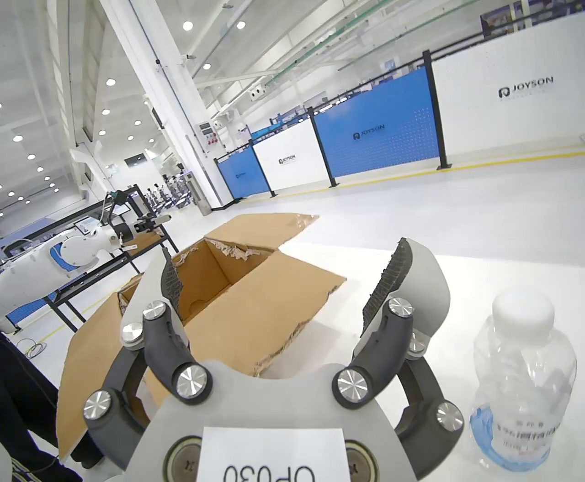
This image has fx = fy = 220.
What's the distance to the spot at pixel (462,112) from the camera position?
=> Roughly 202.9 cm.
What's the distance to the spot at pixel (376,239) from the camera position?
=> Roughly 170.9 cm.
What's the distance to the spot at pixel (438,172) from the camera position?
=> Roughly 237.2 cm.
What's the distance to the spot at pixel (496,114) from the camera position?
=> Roughly 186.1 cm.
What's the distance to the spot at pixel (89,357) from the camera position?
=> Roughly 31.6 cm.
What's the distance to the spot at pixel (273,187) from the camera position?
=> Roughly 428.1 cm.
